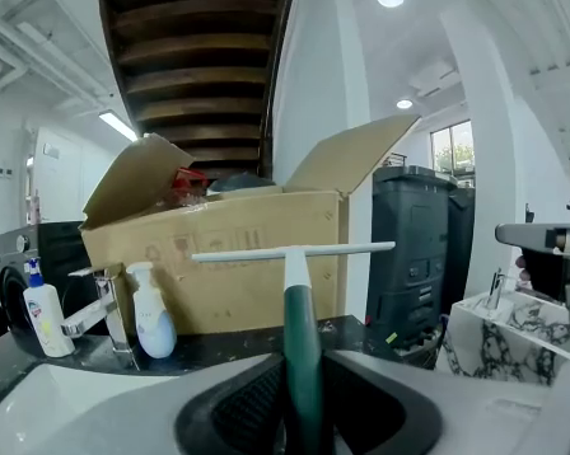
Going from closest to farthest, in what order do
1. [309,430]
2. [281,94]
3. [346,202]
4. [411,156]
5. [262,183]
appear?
[309,430] → [346,202] → [262,183] → [281,94] → [411,156]

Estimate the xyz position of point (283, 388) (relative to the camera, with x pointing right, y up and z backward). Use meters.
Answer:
(-0.002, -0.088, -0.084)

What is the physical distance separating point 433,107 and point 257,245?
6.920 m

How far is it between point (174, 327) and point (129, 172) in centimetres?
33.6

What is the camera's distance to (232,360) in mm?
266

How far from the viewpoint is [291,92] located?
133.2cm

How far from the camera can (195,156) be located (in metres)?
1.958

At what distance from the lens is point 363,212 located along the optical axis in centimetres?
64.0

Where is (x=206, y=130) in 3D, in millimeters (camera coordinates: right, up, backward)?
(-755, 961, -1768)

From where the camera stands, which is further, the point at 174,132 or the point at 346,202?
the point at 174,132

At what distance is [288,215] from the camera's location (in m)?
0.327

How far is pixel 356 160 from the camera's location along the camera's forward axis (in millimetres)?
409

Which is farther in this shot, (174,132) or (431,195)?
(174,132)

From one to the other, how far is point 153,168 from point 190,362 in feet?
1.481

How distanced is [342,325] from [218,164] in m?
2.227

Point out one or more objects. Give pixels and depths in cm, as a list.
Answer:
- white blade [291, 251]: 17.5 cm

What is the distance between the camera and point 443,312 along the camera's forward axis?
97.6 cm

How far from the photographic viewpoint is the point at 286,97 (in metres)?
1.485
